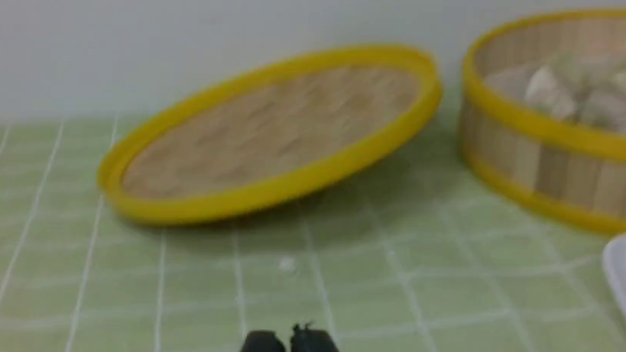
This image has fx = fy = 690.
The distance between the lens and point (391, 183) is 504 millimetres.
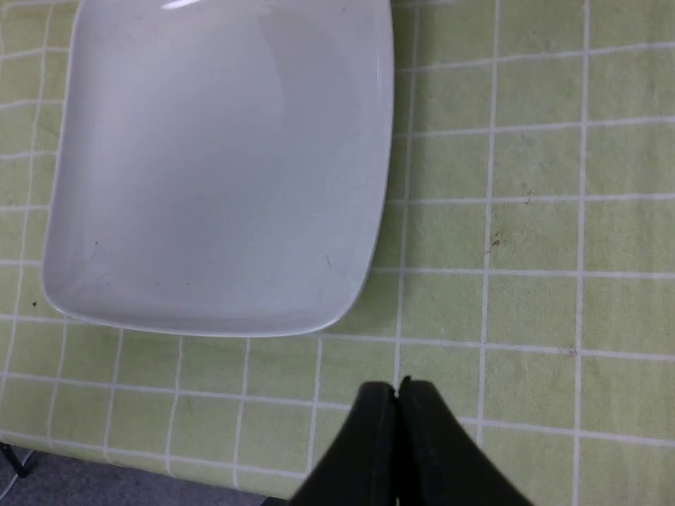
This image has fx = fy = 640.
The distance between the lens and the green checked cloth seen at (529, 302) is 327 millimetres.
